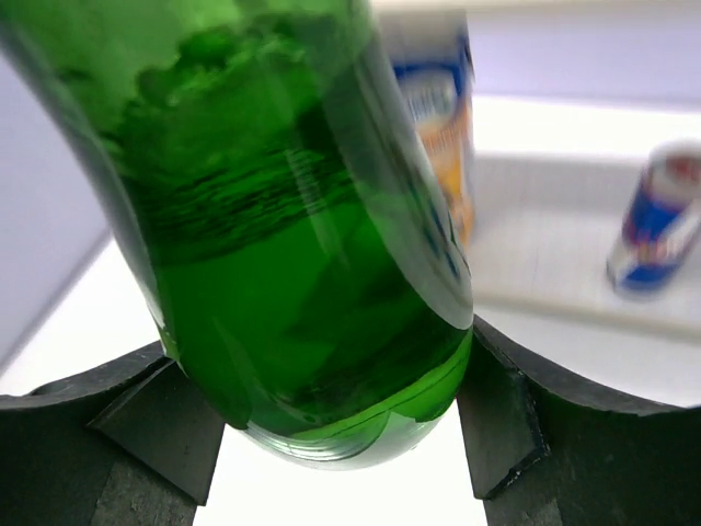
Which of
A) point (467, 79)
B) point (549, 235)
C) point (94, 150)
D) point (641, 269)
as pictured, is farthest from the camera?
point (549, 235)

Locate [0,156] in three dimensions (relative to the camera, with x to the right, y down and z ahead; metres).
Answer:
(-0.477, -0.139, 0.566)

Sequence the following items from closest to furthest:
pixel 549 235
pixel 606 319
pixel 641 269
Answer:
pixel 641 269 < pixel 606 319 < pixel 549 235

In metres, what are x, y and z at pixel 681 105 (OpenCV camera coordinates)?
(0.448, -0.215, 0.591)

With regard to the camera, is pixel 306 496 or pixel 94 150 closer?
pixel 94 150

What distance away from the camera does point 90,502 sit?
0.071 metres

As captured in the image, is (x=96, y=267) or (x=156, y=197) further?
(x=96, y=267)

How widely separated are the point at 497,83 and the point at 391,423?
0.688m

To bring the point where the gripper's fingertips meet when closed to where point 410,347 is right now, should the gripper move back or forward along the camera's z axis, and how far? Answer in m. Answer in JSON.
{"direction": "back", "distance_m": 0.061}

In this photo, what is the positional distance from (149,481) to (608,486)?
82mm

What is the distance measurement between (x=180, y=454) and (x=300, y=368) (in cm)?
4.6

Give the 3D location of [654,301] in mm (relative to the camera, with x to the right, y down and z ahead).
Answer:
(271, 38, 392)

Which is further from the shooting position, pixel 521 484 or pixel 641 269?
pixel 641 269

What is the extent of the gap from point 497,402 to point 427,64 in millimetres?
259

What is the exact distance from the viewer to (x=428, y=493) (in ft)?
1.318

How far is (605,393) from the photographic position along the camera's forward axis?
7.5 centimetres

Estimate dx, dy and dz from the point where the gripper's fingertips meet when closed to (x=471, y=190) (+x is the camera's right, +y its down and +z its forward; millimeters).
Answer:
(111, -85, 256)

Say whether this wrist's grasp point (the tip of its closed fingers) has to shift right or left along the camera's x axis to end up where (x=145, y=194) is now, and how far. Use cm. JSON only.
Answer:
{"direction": "left", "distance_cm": 2.7}

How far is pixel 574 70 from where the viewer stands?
60.9 centimetres

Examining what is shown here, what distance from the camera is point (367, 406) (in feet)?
0.284

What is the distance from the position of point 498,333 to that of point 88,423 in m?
0.092

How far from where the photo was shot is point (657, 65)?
563 mm

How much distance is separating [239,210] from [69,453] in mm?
44

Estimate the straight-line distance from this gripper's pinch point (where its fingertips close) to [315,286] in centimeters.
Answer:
7.6

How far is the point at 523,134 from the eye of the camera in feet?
2.115

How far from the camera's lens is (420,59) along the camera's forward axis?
29.1cm

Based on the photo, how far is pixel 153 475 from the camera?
88mm
